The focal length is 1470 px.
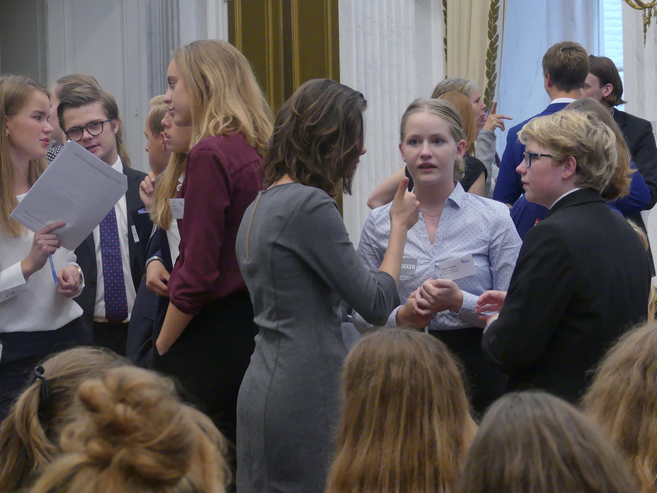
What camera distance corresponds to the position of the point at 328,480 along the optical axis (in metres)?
3.05

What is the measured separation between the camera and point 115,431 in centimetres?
223

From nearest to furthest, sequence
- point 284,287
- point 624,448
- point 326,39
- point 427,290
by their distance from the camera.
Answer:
1. point 624,448
2. point 284,287
3. point 427,290
4. point 326,39

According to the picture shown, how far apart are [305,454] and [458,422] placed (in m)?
0.85

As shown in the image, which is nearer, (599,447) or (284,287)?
(599,447)

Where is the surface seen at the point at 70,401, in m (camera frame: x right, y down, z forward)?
(-0.51, 0.31, 2.91)

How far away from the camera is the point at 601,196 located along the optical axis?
452 centimetres

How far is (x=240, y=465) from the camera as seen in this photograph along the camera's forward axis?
13.1 feet

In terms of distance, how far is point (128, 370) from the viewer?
2.37 meters

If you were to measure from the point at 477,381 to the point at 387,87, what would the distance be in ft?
24.7

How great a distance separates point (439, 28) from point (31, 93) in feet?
23.1

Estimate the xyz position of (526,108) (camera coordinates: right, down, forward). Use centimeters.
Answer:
(177, -123, 1310)

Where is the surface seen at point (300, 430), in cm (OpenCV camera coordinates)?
(-7, 47, 378)

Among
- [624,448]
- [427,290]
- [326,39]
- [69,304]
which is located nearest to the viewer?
[624,448]

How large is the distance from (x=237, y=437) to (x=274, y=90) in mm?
9347

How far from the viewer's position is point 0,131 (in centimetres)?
563

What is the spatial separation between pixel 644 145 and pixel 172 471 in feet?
19.5

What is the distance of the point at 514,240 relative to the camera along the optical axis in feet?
16.5

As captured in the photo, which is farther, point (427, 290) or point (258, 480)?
point (427, 290)

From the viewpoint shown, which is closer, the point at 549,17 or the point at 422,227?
the point at 422,227

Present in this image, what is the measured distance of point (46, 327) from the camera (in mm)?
5531

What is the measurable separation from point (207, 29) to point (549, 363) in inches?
379

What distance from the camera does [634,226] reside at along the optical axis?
207 inches
